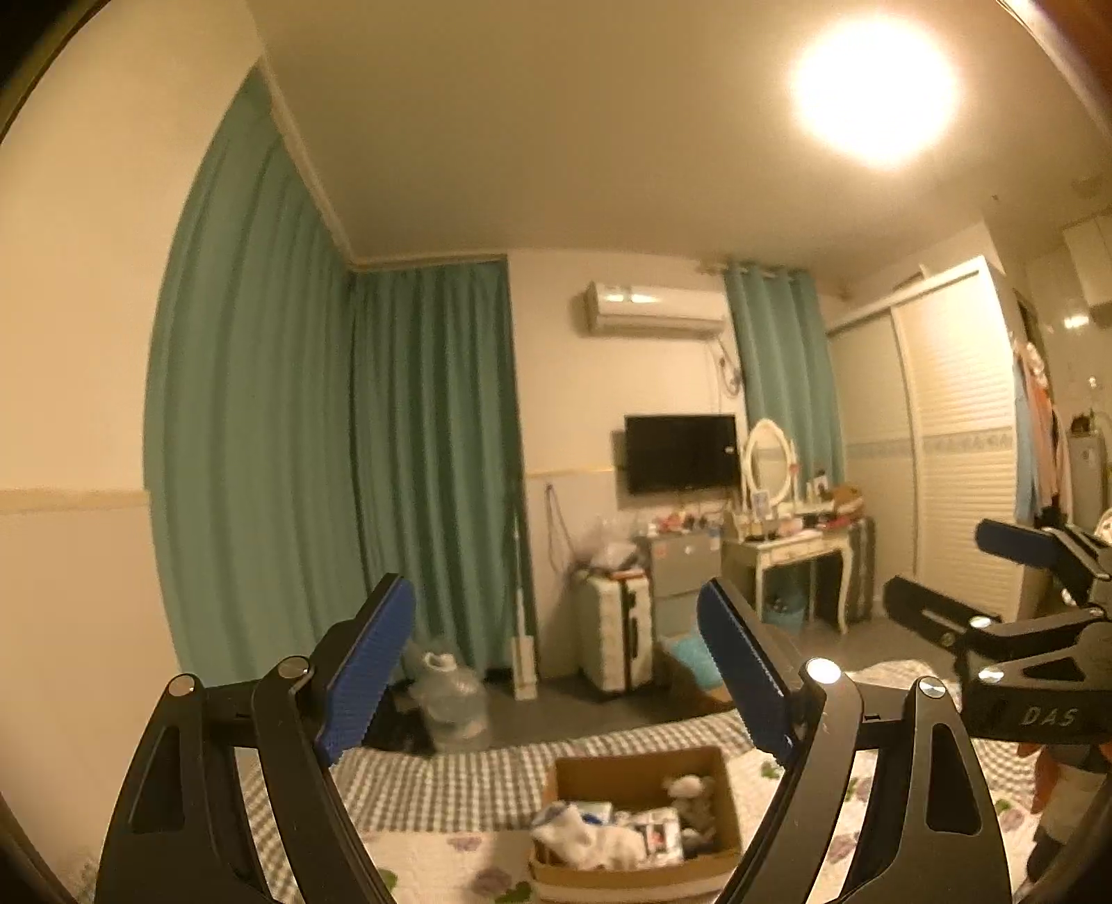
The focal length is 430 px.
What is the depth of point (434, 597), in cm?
217.5
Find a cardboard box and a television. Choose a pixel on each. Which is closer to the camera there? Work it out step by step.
Cardboard box: pixel (631, 783), depth ≈ 44.6 cm
Television: pixel (673, 453), depth ≈ 232.4 cm
Comparison: 44.6 < 232.4
Answer: cardboard box
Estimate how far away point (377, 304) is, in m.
2.18
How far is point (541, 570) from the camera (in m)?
2.26
